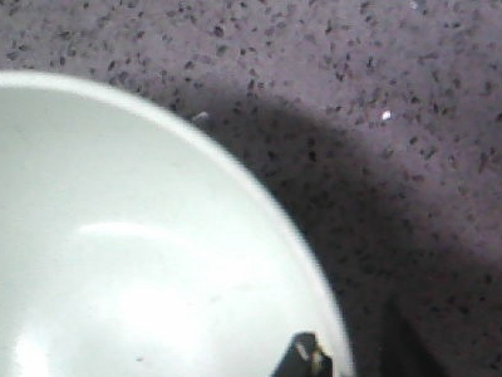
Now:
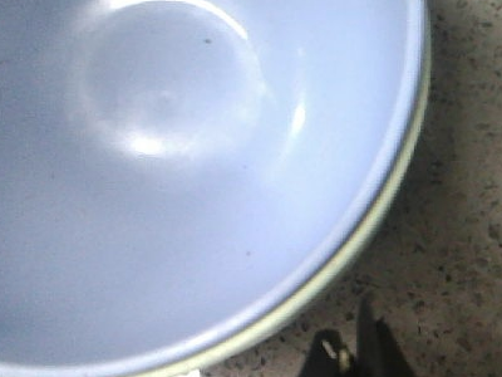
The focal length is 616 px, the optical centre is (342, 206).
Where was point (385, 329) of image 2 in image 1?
on the gripper
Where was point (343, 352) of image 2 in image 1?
on the gripper
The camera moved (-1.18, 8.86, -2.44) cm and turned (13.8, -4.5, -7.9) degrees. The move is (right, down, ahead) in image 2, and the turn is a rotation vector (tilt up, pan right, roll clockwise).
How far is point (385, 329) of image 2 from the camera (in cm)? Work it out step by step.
Match in image 1: it moves with the camera, so can't triangulate
Depth by eye ≈ 11.4 cm
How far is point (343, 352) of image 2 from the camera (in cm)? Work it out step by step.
Match in image 1: it moves with the camera, so can't triangulate
Depth by eye ≈ 10.4 cm
